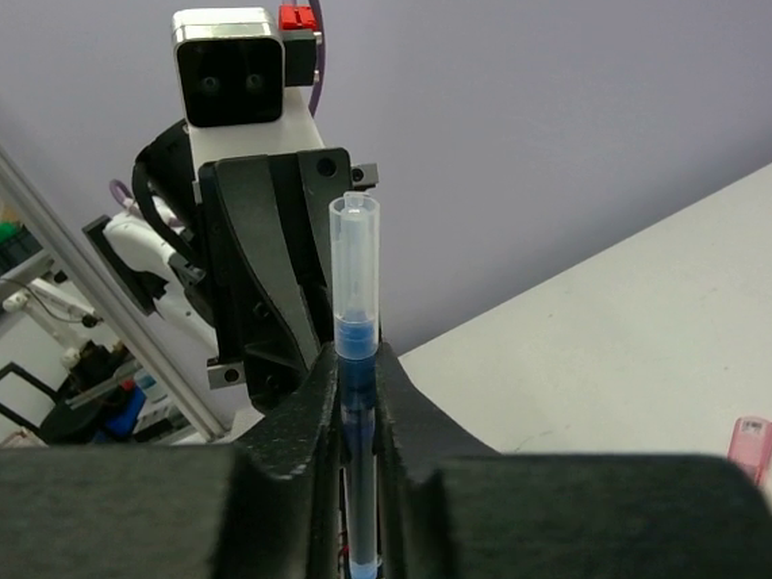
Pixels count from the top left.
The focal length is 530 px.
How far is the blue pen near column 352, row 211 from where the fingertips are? The distance from the fingertips to the blue pen near column 352, row 211 is 4.8 centimeters.
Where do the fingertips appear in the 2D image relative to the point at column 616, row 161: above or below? The fingertips appear below the point at column 616, row 161 in the 2D image.
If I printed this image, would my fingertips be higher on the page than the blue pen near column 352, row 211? No.
